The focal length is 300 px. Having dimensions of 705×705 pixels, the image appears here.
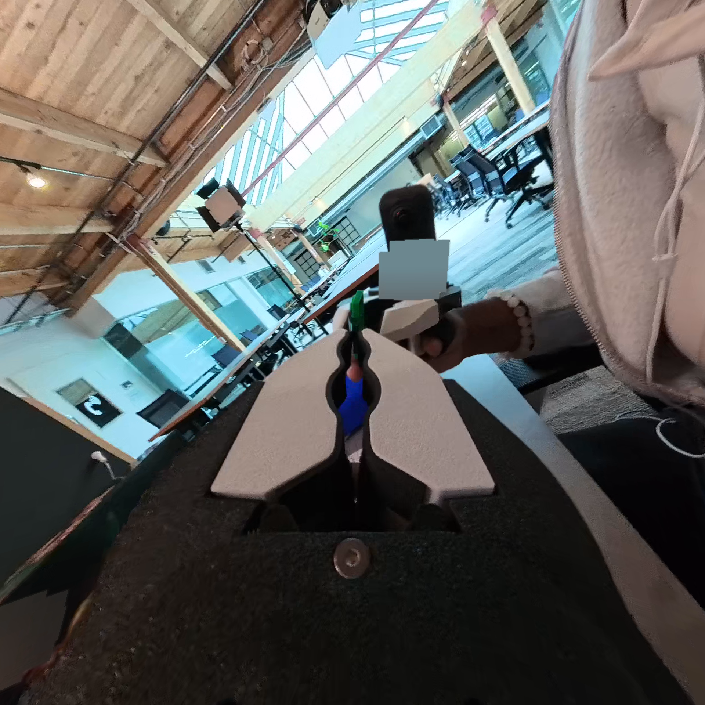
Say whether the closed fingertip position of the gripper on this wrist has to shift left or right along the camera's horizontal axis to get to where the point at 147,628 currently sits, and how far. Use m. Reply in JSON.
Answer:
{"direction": "left", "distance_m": 0.030}

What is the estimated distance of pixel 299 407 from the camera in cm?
8.6

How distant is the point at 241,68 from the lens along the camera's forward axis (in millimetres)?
3453

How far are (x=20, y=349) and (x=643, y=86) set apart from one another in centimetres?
620.1

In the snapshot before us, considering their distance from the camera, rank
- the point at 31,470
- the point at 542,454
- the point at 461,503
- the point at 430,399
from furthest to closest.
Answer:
the point at 31,470, the point at 542,454, the point at 430,399, the point at 461,503

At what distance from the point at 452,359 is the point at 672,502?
22.4 cm

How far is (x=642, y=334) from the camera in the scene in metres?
0.19

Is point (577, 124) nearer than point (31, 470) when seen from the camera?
Yes

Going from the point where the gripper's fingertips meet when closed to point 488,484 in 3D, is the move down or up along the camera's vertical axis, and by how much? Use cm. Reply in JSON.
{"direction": "down", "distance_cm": 3.8}

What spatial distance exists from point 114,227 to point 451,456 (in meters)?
5.69

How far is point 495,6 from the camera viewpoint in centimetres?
453.5

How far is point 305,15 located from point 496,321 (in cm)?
429.3

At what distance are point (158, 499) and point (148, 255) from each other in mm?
5470

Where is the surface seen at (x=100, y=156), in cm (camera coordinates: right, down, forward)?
(-288.2, -224.0, 338.2)

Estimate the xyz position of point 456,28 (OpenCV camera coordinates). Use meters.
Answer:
(1.656, -5.144, 4.690)

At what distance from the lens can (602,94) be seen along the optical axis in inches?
6.70

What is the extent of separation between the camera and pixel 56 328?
15.225 ft

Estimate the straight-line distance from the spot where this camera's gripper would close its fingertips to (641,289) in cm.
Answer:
18.7

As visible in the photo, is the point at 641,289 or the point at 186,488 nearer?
the point at 186,488

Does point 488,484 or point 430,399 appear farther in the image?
point 430,399

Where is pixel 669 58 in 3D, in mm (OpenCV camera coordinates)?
(128, -119, 120)

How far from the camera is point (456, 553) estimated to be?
5.0 cm

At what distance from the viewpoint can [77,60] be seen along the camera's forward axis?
2.46 m

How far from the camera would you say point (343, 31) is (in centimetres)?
290.8

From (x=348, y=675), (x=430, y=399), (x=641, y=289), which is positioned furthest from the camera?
(x=641, y=289)

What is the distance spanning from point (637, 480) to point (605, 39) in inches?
13.46

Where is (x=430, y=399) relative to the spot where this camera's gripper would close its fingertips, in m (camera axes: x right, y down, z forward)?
(0.023, 0.023, -0.057)
